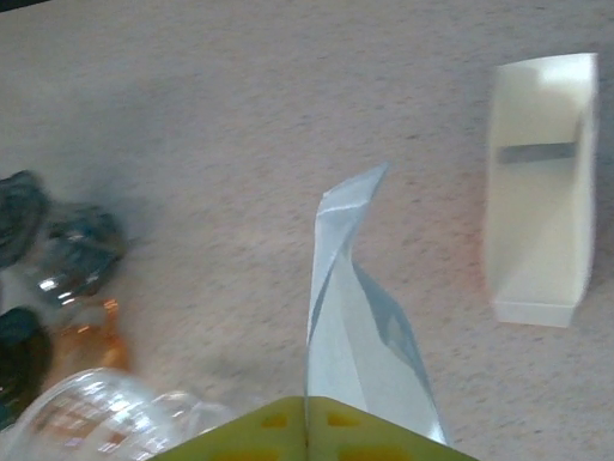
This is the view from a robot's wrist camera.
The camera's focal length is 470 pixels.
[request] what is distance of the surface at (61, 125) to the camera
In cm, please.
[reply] 58.6
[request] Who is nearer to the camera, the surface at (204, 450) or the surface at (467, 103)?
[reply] surface at (204, 450)
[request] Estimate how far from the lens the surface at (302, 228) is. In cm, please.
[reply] 41.0
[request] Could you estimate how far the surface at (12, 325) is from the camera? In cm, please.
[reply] 35.5
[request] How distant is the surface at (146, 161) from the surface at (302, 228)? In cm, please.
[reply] 21.0
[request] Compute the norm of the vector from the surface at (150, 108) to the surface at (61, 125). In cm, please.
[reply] 13.7
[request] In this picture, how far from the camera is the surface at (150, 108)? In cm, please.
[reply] 54.0
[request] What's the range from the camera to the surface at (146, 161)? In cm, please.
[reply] 50.8
